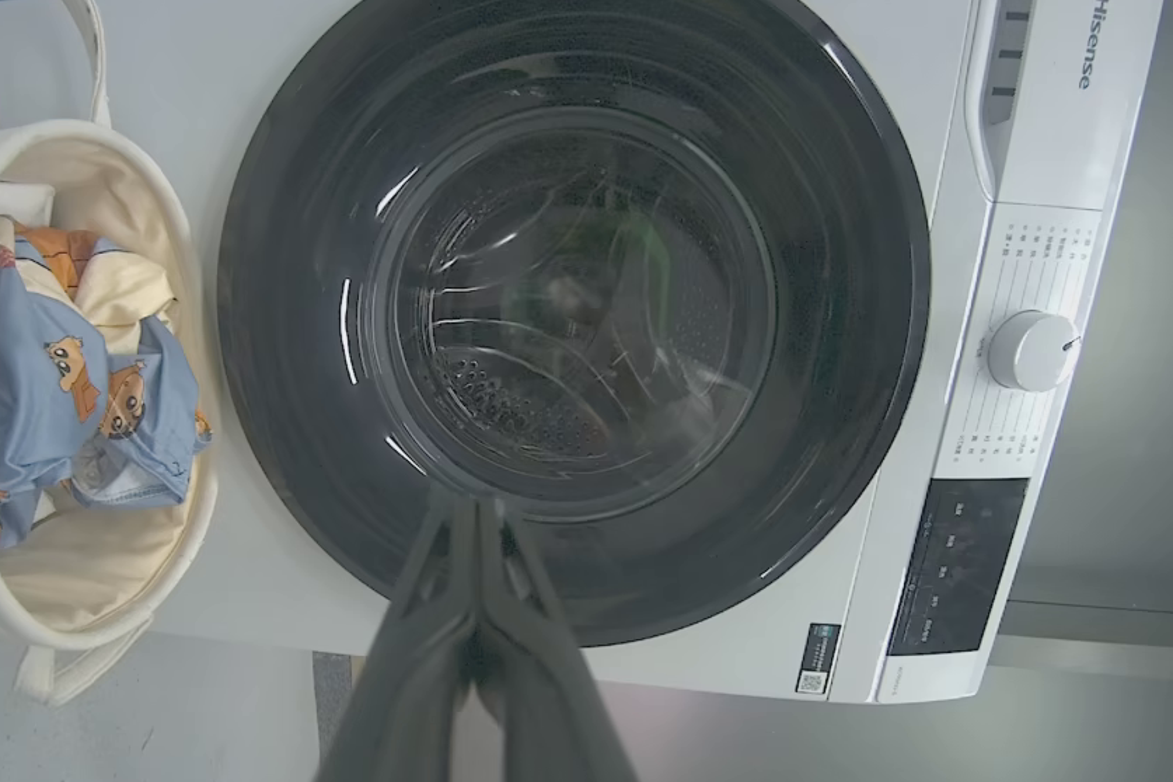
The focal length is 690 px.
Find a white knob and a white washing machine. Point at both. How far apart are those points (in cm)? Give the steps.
White knob: at (1030, 353), depth ≈ 45.4 cm
White washing machine: at (812, 122), depth ≈ 42.4 cm
Difference in the image plane ≈ 21.5 cm
Depth difference = 45.4 - 42.4 = 3.0 cm
Straight-line distance = √(difference in the image plane² + depth difference²) = √(21.5² + 3.0²) = 21.7 cm
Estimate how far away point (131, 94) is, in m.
0.49
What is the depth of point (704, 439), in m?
0.51
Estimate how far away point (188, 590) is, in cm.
62.3
